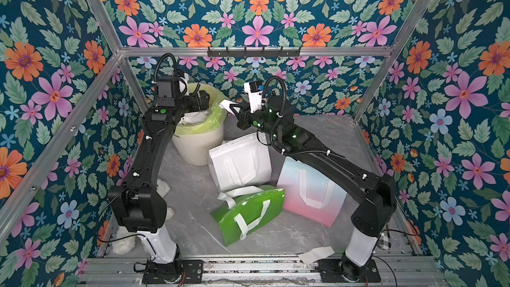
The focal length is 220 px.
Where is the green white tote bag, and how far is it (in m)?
(244, 210), 0.683 m
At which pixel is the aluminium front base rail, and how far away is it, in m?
(227, 274), 0.764 m
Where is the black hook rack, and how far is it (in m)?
(210, 53), 0.935 m
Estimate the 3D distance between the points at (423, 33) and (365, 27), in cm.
20.4
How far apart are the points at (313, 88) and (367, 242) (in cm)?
78.1
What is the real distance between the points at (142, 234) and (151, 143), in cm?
22.1
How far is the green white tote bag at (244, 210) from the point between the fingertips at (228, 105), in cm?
34.5
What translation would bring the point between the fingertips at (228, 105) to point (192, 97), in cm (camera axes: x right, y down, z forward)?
-12.2, -2.4, 0.2
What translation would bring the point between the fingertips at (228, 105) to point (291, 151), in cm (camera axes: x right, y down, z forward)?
17.6, 14.3, -14.6
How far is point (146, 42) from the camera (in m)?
0.931
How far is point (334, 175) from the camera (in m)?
0.509
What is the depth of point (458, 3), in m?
0.688
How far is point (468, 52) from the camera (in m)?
0.657
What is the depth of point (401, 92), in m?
0.925
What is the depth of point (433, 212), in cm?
79.0
